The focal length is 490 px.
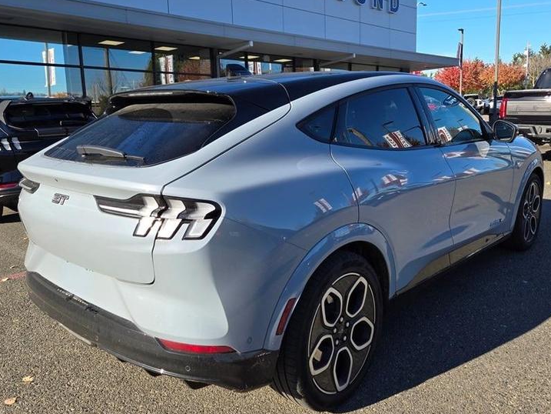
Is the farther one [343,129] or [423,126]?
[423,126]

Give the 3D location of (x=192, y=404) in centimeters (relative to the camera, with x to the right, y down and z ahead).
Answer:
(-44, 105, 264)

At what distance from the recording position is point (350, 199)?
253cm

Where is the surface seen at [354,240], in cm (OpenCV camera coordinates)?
(41, 17, 253)

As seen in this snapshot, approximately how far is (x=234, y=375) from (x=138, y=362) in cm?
43

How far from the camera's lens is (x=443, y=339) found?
10.7 feet

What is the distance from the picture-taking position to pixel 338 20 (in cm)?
2104

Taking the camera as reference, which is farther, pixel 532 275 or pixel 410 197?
pixel 532 275

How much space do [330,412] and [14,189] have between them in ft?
17.2

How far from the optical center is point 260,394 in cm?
273

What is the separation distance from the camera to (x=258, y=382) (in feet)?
7.21

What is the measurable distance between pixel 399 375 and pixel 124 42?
1404 centimetres

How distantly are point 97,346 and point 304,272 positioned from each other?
1.07 meters

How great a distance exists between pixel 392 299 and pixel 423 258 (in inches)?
13.8

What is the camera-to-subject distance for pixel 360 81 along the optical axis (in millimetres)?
3044

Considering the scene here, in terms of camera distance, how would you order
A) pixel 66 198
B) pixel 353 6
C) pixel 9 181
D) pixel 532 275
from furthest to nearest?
pixel 353 6, pixel 9 181, pixel 532 275, pixel 66 198

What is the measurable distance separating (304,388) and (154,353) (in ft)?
2.43

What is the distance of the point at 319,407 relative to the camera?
8.14ft

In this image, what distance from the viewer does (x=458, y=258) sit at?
11.9 ft

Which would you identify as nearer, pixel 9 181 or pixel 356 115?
pixel 356 115

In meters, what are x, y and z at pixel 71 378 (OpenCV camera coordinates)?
(-1.18, 0.99, 2.89)

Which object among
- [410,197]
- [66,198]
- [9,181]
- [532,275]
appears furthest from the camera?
[9,181]

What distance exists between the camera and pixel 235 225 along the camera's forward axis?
2025 mm
